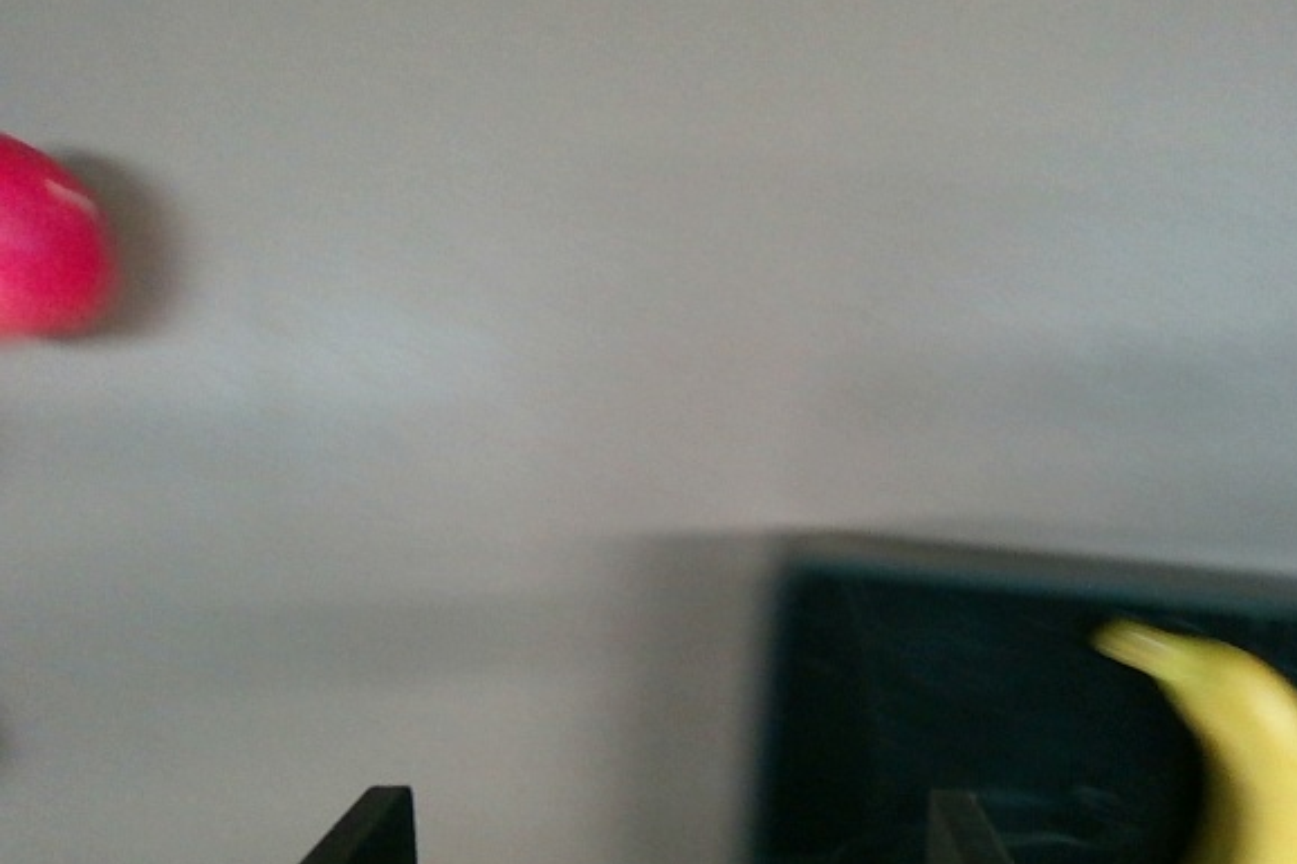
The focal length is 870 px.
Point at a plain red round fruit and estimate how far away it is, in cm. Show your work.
Position in the image: (57, 263)
Endpoints: (57, 164), (57, 335)
Size in pixels = 335 - 164 = 171 px
Actual size ≈ 5.9 cm
Depth = focal length * actual size / size in pixels = 870 * 5.9 / 171 = 30.0 cm
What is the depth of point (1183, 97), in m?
0.332
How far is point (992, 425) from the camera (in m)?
0.351
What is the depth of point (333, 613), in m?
0.363
